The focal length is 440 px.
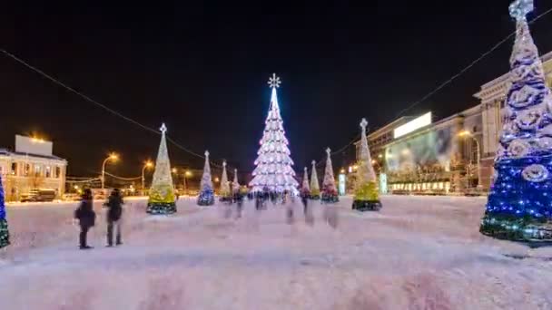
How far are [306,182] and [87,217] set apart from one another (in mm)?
48861

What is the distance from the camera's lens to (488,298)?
6.60 m

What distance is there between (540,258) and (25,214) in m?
26.2

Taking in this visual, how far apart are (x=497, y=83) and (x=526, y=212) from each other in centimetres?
6937

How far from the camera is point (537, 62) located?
12242mm

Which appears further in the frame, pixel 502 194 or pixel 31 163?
pixel 31 163

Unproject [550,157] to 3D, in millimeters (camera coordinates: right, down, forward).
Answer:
(7099, 59, 11453)

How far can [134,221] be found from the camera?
20797 millimetres

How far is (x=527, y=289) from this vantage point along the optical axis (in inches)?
277

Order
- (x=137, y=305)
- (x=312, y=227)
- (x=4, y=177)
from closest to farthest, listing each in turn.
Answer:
(x=137, y=305) → (x=312, y=227) → (x=4, y=177)

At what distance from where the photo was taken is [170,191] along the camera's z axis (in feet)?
84.0

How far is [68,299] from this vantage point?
6.61m

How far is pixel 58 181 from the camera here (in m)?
75.9

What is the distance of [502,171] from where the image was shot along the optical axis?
12.3 m

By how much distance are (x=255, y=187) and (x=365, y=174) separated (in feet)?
93.1

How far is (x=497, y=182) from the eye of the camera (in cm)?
1235

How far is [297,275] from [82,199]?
7468 millimetres

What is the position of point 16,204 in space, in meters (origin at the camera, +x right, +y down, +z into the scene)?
(-26.38, 5.04, 45.09)

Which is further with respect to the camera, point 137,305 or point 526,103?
point 526,103

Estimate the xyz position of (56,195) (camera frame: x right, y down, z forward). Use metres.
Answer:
(-34.89, 6.43, 70.50)

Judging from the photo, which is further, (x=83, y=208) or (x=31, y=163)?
(x=31, y=163)

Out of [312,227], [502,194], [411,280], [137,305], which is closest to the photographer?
[137,305]

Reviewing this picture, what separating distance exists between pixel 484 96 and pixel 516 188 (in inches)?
2904
